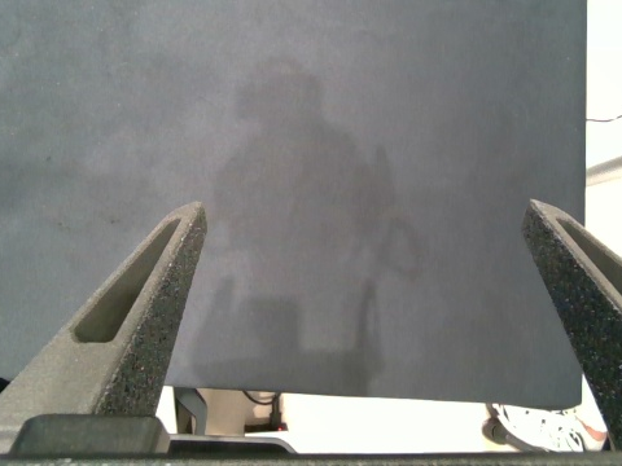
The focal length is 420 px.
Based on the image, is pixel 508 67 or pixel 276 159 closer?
pixel 276 159

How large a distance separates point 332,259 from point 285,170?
73 millimetres

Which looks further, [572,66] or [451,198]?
[572,66]

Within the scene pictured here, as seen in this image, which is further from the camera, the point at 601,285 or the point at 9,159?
the point at 9,159

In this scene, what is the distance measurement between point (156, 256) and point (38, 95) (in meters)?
0.259

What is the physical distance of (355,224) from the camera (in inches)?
12.21

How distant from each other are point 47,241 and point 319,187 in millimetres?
186

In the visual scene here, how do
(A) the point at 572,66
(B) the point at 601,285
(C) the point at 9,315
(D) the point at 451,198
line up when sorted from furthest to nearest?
(A) the point at 572,66, (D) the point at 451,198, (C) the point at 9,315, (B) the point at 601,285

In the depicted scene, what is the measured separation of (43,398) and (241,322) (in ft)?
0.746

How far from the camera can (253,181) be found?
11.93 inches

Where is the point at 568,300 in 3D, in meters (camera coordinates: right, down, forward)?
(0.062, 0.017, 0.099)

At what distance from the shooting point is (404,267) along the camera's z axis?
0.312 m

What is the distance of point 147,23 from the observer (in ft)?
0.998

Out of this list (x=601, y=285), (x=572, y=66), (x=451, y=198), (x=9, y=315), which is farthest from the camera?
(x=572, y=66)

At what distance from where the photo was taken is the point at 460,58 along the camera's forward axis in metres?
0.331

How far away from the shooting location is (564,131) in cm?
34.0

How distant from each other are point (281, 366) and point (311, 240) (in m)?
0.091

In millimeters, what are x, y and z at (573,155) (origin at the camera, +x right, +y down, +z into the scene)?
(217, -64, 339)

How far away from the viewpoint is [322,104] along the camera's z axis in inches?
12.41

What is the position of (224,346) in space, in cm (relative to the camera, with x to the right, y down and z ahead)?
(-5.9, 7.7, 28.9)

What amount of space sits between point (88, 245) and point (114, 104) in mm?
99

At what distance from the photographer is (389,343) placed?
0.305 metres

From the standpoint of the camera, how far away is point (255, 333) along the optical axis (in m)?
0.293
